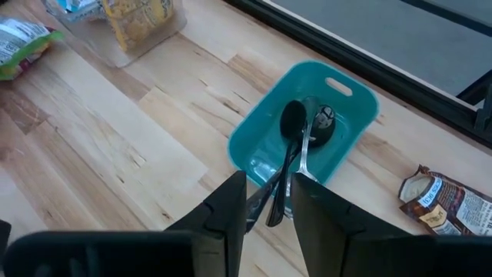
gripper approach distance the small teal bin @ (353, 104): 18.9cm.
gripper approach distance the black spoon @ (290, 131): 18.3cm.
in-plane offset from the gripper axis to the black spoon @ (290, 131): Right by 4.1cm, down by 3.9cm.
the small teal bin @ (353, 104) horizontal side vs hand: Right.
